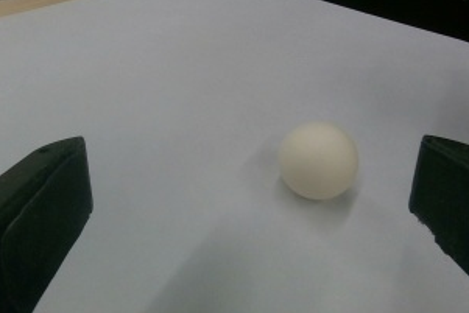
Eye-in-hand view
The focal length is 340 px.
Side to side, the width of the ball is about 0.04 m.
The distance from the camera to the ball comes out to 0.16 m.
